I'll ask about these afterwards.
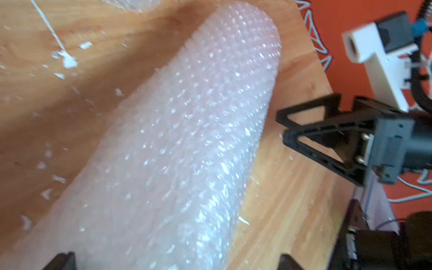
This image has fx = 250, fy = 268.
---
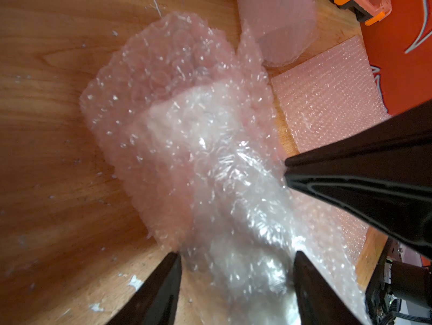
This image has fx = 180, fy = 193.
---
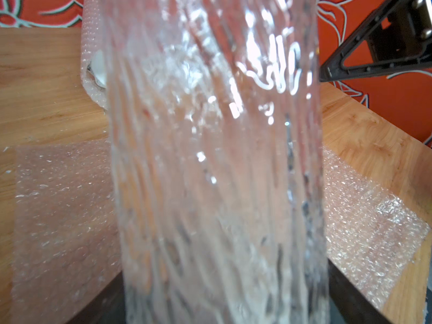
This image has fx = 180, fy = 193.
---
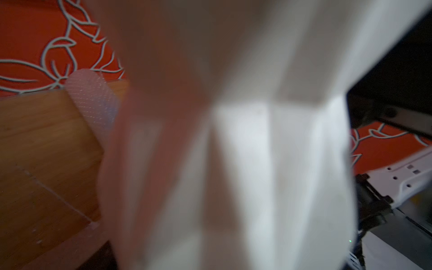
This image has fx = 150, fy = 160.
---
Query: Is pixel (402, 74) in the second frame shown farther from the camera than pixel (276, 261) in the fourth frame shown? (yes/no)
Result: Yes
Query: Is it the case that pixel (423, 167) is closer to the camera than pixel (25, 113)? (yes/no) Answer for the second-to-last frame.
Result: No
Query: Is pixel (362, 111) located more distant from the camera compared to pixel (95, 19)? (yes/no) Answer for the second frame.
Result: Yes
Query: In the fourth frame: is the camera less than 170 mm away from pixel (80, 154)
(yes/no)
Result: No
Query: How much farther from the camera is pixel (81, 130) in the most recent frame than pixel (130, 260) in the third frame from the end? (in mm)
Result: 213
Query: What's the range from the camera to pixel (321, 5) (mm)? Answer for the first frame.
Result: 632
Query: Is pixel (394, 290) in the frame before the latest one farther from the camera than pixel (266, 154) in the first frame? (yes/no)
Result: No
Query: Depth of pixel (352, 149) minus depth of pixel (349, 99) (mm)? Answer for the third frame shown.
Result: -139
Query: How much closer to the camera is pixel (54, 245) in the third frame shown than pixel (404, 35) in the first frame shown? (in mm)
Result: 95
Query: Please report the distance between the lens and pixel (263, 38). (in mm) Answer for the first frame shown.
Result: 242
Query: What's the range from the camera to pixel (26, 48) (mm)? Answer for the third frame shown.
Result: 340
